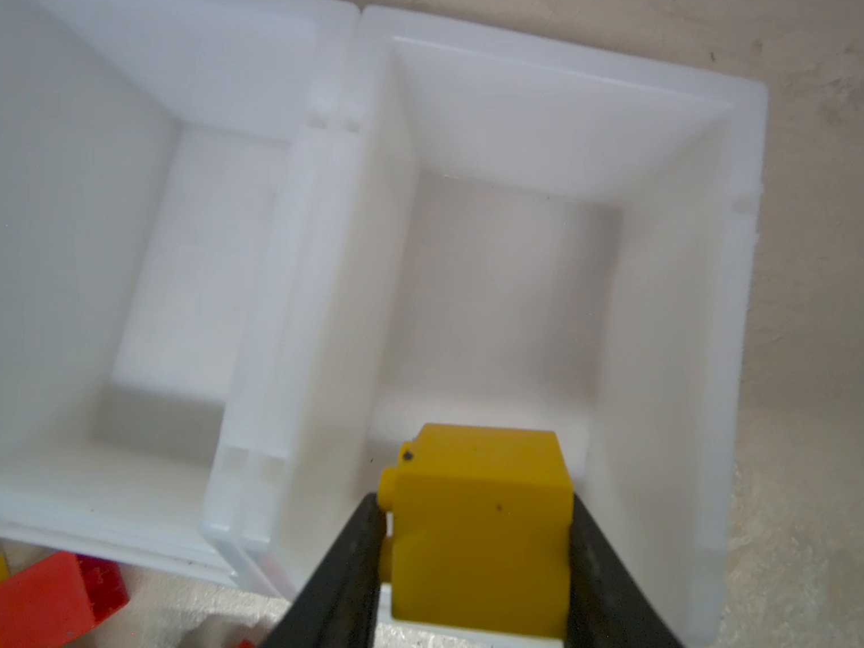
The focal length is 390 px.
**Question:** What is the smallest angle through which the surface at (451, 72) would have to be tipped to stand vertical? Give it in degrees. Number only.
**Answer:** 8

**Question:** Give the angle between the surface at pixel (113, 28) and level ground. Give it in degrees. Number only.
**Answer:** 86

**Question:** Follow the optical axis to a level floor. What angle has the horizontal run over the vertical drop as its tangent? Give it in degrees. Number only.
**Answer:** 7

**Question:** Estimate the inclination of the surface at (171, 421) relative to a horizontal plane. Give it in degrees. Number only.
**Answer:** 1

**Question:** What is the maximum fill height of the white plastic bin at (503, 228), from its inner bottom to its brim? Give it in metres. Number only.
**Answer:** 0.08

